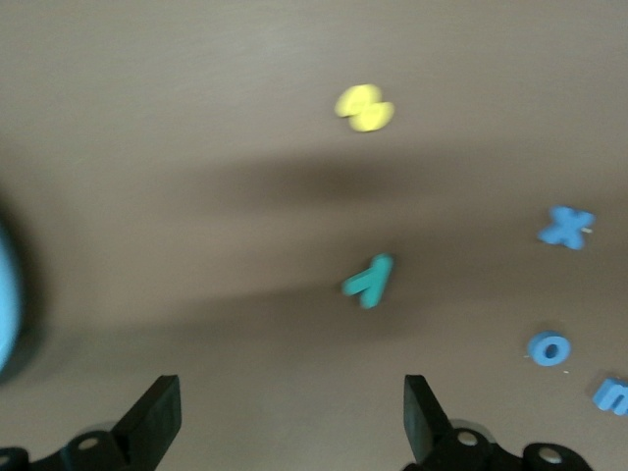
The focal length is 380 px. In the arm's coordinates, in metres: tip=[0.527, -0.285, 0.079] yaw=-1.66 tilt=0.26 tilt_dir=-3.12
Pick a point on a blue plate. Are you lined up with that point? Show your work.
Blue plate: pixel (10, 272)
Where the gripper would land: (296, 290)
Error right in the image ≈ -0.155 m
Error up in the image ≈ 0.030 m
Image right, in the arm's axes = (cos(yaw), sin(yaw)) = (cos(-1.66), sin(-1.66)) = (-0.089, -0.996)
Image up, in the arm's axes = (-sin(yaw), cos(yaw)) = (0.996, -0.089)
Move = error right × image right + error up × image up = -0.155 × (-0.089, -0.996) + 0.030 × (0.996, -0.089) = (0.044, 0.152) m
New position = tip + move = (0.527, -0.285) + (0.044, 0.152) = (0.571, -0.133) m
Distance to move = √(0.044² + 0.152²) = 0.158 m
Lined up (within 0.02 m)? 0.158 ≥ 0.02, so no
